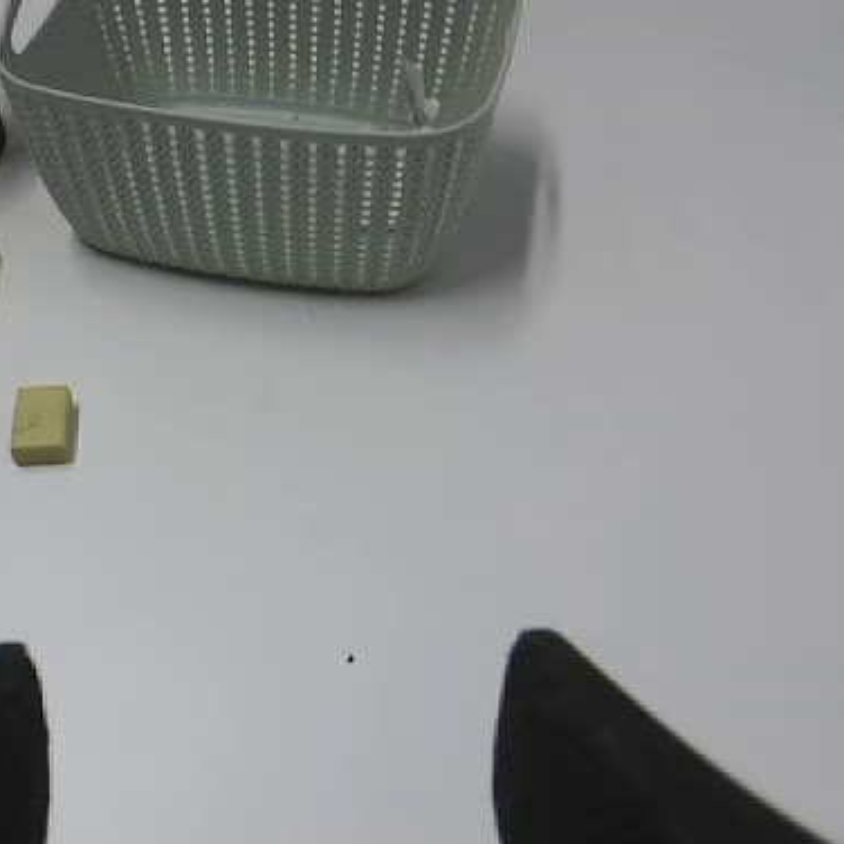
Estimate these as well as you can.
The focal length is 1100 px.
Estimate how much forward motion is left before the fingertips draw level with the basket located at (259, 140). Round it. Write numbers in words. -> Thirty-two centimetres
